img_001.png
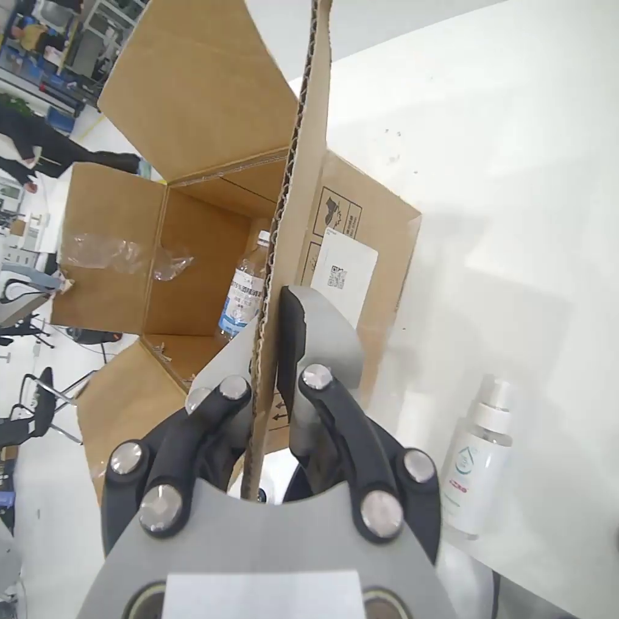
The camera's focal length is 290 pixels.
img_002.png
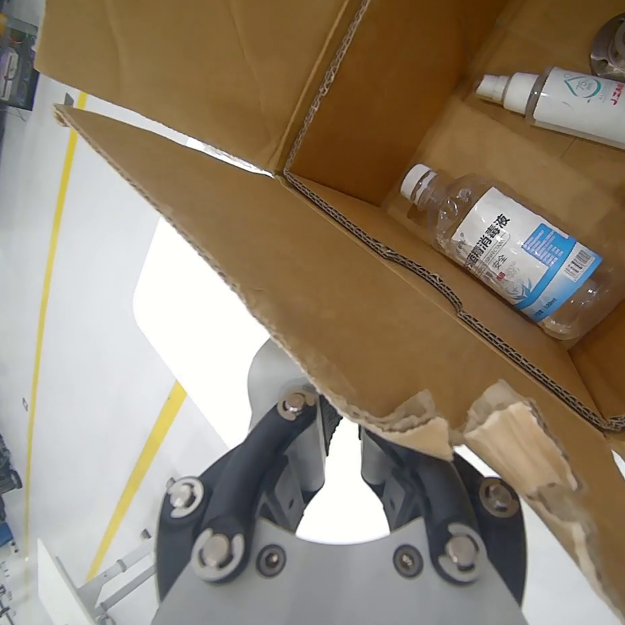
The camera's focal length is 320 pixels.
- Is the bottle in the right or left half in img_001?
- Right
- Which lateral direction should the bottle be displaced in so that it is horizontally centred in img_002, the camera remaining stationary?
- Left
